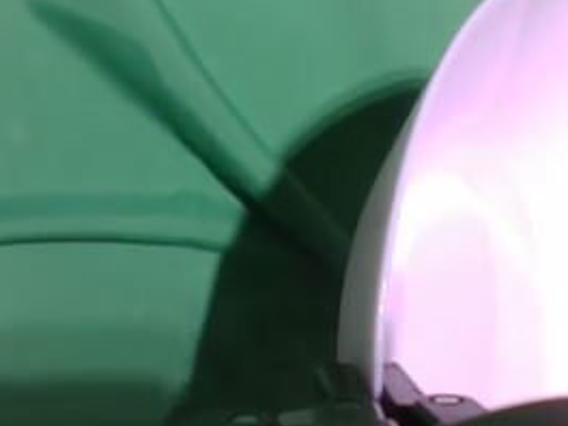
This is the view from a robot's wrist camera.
The z-distance from the camera to the point at (414,1) is 367 millimeters.
The point at (177,257) sits 339 millimeters from the camera.
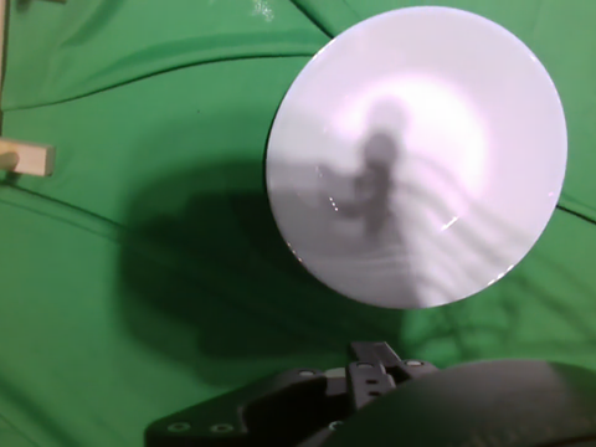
The z-distance from the camera to the point at (256,63) is 385 millimeters.
The point at (556,148) sits 396 millimeters from the camera.
